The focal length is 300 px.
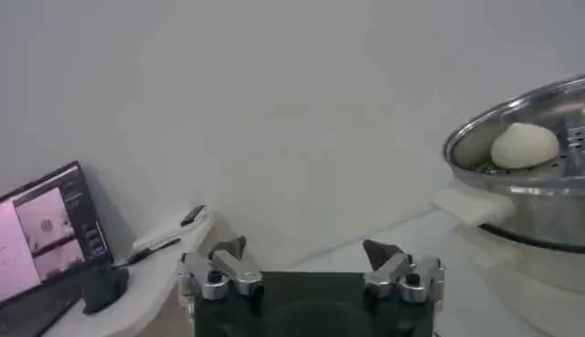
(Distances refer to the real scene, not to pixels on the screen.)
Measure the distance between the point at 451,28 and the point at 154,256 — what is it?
0.745 m

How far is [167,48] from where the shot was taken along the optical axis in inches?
25.65

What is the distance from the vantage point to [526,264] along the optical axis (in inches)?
12.60

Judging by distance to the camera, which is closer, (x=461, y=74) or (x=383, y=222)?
(x=461, y=74)

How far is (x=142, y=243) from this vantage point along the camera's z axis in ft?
2.221

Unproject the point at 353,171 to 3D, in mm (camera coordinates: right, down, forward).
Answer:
(134, -2, 676)

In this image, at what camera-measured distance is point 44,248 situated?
737mm

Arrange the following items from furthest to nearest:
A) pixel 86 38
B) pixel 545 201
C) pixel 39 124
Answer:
1. pixel 39 124
2. pixel 86 38
3. pixel 545 201

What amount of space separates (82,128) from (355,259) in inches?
27.65

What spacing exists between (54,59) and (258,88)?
1.557 ft

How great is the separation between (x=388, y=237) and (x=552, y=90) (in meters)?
0.389

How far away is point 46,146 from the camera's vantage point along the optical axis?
2.406 feet

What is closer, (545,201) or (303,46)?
(545,201)

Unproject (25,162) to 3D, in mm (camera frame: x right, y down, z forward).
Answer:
(-670, -25, 748)

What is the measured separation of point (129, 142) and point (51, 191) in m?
0.238

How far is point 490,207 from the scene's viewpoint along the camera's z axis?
0.978ft

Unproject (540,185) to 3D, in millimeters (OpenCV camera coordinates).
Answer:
(216, 11, 261)

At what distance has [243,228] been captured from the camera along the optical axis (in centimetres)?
73.1

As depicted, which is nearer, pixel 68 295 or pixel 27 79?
pixel 68 295

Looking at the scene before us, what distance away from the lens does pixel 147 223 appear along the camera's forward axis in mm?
756

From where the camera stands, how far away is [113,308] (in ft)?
1.554

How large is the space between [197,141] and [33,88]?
0.408 metres

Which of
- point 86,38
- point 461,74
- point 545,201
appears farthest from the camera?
point 86,38
